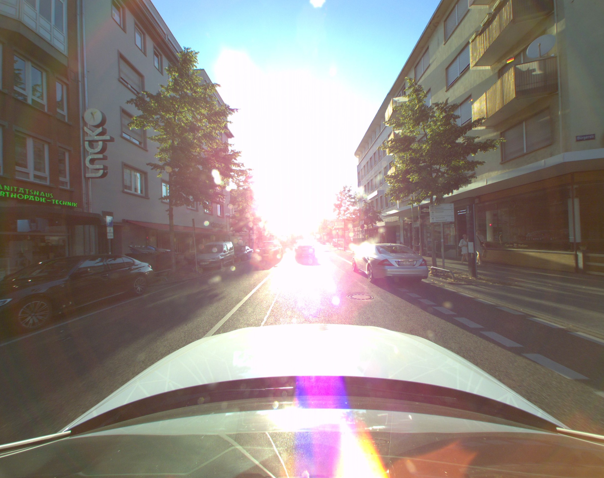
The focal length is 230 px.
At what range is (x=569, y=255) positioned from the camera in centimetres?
823

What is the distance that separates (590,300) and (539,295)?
85 cm

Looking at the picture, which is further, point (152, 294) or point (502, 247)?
point (502, 247)

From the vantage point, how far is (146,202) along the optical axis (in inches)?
578

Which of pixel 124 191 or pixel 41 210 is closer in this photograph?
pixel 41 210

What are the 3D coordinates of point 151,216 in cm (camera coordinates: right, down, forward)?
(-991, -149, 1513)

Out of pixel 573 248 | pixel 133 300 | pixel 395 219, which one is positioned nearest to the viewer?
pixel 133 300

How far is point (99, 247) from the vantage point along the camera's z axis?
1137 cm

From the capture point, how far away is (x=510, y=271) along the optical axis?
30.3 ft

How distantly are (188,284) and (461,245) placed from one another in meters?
13.2

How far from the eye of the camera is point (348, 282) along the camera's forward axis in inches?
320

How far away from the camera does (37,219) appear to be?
295 inches

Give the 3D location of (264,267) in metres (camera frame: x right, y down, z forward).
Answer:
(-2.29, 1.70, 14.05)

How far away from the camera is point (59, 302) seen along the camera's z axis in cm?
512

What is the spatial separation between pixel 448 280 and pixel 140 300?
10357mm

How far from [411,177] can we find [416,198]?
1.05m

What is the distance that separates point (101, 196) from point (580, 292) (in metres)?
18.6

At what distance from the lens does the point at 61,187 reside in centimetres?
964

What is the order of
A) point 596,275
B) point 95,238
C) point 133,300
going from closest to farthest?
point 133,300, point 596,275, point 95,238

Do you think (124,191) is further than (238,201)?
No

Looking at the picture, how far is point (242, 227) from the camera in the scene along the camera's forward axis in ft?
85.7

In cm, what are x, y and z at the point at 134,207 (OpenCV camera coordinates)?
(-994, -183, 1365)

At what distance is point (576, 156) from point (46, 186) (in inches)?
725
